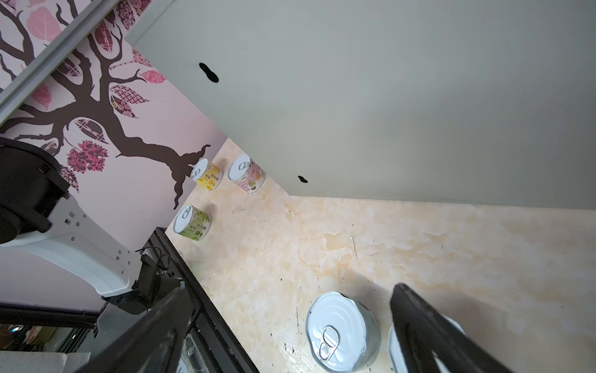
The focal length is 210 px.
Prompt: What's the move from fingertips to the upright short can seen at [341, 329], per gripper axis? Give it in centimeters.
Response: 6.2 cm right / 16.5 cm down / 7.7 cm forward

